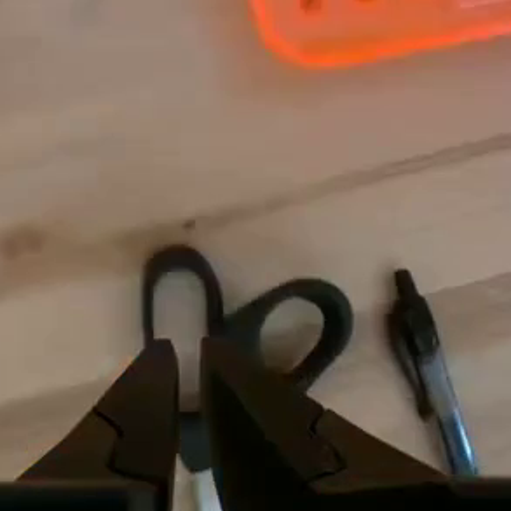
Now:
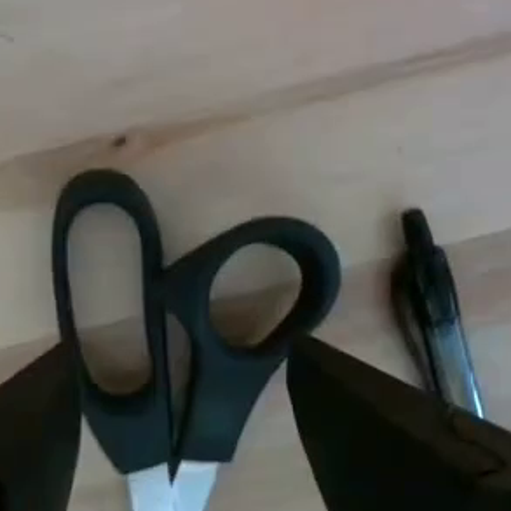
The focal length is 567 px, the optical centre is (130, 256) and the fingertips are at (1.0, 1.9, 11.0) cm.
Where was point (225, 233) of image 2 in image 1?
[270, 291]
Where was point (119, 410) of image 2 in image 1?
[190, 425]
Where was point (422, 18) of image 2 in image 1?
[406, 135]
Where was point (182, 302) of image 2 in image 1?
[241, 341]
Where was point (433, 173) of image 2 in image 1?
[416, 243]
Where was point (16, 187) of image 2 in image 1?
[112, 258]
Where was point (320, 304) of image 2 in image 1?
[337, 342]
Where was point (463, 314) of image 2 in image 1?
[441, 345]
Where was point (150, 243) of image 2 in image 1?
[214, 298]
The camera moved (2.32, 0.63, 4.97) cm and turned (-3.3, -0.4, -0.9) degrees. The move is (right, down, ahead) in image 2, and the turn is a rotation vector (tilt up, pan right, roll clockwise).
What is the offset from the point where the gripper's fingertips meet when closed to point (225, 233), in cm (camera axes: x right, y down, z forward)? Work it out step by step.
Same point in image 1: (270, 291)
Lens distortion: small
Corrected for the turn = (270, 291) rotated by (3.3, 0.4, 0.9) degrees = (274, 261)
Parallax in x = 274 - 225 = 49 px
Pixels from centre = 274 - 130 = 144 px
Depth = (focal length * move right - pixels from centre * move ahead) / parallax = (567 * 2.32 - 144 * 4.97) / 49 = (1315.44 - 715.68) / 49 = 599.76 / 49 = 12.2 cm
Right of the camera = (x - centre x) * depth / focal length = (225 - 130) * 12.2 / 567 = 2.0 cm
Down from the camera = (y - centre y) * depth / focal length = (233 - 256) * 12.2 / 567 = -0.5 cm
Offset = (right, down, depth) - fingertips = (2.0, -0.5, 12.2) - (1.0, 1.9, 11.0) = (1.0, -2.4, 1.2) cm
Between the fingers? no
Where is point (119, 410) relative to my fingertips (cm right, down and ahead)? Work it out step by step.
Same point in image 1: (190, 425)
Lens distortion: small
Corrected for the turn = (190, 425) rotated by (3.3, 0.4, 0.9) degrees = (191, 391)
Parallax in x = 191 - 119 = 72 px
Pixels from centre = 191 - 130 = 61 px
Depth = (focal length * move right - pixels from centre * move ahead) / parallax = (567 * 2.32 - 61 * 4.97) / 72 = (1315.44 - 303.17) / 72 = 1012.27 / 72 = 14.1 cm
Right of the camera = (x - centre x) * depth / focal length = (119 - 130) * 14.1 / 567 = -0.3 cm
Down from the camera = (y - centre y) * depth / focal length = (410 - 256) * 14.1 / 567 = 3.8 cm
Offset = (right, down, depth) - fingertips = (-0.3, 3.8, 14.1) - (1.0, 1.9, 11.0) = (-1.3, 1.9, 3.1) cm
Between the fingers? no
